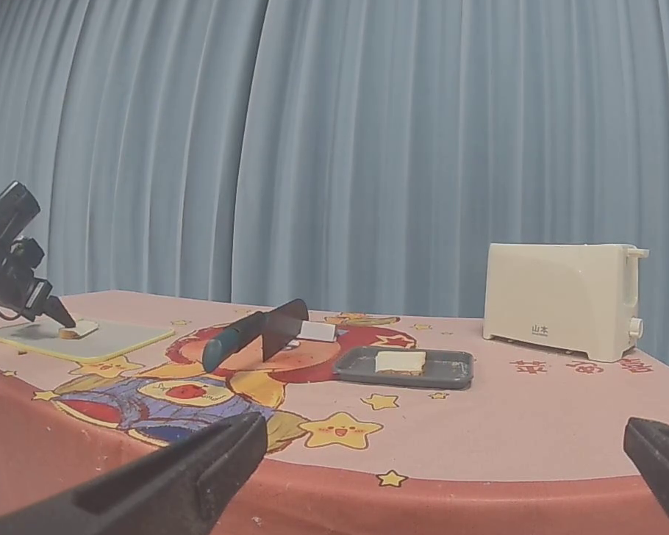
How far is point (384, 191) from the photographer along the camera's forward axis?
1295 mm

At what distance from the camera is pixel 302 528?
23.0cm

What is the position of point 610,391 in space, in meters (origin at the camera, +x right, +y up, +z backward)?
(0.279, -0.139, -0.324)

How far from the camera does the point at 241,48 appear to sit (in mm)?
1434

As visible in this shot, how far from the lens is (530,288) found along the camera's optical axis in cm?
50.8

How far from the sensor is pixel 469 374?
1.281 feet

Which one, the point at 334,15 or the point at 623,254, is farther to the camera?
the point at 334,15

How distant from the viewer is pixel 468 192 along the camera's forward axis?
120.0 cm

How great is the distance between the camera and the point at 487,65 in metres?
1.161

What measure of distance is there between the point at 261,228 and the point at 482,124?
88.0 cm

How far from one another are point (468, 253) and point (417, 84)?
0.625m

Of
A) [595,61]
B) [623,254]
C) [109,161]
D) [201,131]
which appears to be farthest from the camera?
[109,161]

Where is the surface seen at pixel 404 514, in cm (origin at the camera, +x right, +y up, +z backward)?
(3.4, -15.1, -21.2)

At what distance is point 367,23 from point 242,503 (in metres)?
1.500

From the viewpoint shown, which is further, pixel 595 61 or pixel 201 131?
pixel 201 131

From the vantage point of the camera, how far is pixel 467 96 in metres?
1.180

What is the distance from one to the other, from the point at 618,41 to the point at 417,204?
0.986 m

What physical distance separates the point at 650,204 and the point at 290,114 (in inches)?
53.65

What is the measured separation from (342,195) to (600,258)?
1002 millimetres

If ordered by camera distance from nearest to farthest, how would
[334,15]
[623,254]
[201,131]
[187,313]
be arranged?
[623,254] → [187,313] → [334,15] → [201,131]

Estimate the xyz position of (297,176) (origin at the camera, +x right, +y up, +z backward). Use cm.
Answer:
(-14.1, 32.5, -138.9)

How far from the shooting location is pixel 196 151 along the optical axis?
1526 mm

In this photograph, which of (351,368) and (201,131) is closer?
(351,368)
